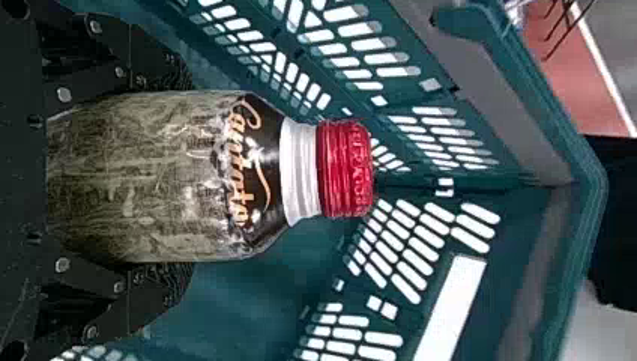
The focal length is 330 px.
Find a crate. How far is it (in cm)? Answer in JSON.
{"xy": [439, 280], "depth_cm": 28.0}
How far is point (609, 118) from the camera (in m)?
2.55
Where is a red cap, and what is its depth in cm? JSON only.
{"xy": [343, 145], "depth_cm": 12.8}
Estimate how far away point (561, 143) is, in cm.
21.5
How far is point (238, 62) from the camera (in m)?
0.33
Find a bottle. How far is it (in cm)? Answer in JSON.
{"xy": [179, 196], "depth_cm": 11.8}
